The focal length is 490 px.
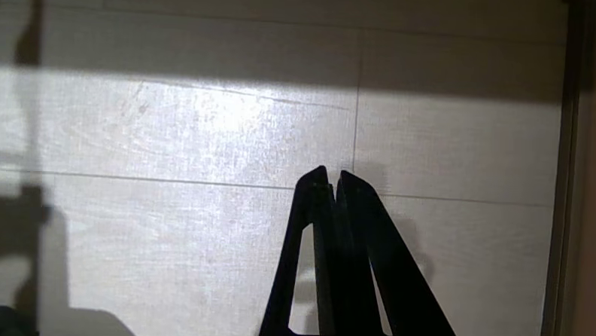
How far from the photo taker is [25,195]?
0.570 meters

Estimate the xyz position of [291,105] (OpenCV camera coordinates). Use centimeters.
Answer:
(-0.8, -7.4, 58.9)

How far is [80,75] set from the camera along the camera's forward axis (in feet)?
1.910

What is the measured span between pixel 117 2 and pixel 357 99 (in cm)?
30.6

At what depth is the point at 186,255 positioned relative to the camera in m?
0.572

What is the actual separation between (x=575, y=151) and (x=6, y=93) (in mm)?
668

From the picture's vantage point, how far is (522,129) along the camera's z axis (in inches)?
23.47

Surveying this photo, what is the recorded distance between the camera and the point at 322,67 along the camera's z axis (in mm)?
593

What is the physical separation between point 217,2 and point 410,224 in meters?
0.352

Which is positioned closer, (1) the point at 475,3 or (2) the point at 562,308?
(2) the point at 562,308

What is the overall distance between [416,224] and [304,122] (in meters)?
0.182

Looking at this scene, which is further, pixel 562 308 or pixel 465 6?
pixel 465 6

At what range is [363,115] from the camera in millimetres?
591

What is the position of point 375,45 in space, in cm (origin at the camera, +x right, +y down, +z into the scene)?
(9.3, -14.7, 59.8)

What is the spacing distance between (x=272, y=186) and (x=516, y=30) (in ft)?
1.158

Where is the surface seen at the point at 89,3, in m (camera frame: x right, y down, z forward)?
(-0.247, -0.194, 0.588)

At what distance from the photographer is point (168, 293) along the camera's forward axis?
568 millimetres

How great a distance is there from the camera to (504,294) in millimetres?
580

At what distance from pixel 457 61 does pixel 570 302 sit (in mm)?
311

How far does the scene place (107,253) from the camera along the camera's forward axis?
0.569 metres
